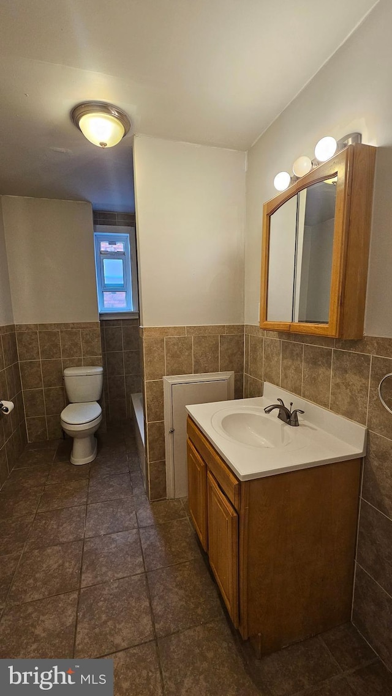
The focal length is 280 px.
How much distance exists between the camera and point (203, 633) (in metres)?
1.17

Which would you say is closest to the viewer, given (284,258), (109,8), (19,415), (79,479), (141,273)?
(109,8)

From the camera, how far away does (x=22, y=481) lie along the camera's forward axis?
7.32ft

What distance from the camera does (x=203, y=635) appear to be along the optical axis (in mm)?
1163

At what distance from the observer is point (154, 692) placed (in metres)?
0.98

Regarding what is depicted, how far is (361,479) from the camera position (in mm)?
1114

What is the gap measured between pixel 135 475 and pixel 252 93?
2608 mm

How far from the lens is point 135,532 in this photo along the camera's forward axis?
171 centimetres

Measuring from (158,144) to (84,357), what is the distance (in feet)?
6.74

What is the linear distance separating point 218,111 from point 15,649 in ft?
8.61

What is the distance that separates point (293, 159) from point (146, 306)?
3.71 feet

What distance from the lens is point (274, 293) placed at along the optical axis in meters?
1.52

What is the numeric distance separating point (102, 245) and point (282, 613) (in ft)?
11.2

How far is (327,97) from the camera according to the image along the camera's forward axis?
3.87 ft

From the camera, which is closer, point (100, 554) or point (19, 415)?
point (100, 554)

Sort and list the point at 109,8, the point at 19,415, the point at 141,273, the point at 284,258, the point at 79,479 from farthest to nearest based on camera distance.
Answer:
the point at 19,415 → the point at 79,479 → the point at 141,273 → the point at 284,258 → the point at 109,8

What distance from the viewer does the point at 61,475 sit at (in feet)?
7.60

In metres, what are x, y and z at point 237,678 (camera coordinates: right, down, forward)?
(0.15, 1.22, 1.03)

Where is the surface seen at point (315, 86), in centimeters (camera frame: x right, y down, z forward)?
(53, -117, 124)

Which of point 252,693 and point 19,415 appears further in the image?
point 19,415

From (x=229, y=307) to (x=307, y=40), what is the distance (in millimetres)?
1286

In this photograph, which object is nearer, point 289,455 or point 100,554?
point 289,455

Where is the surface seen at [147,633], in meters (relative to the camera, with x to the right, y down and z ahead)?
(-0.20, 1.20, 1.17)
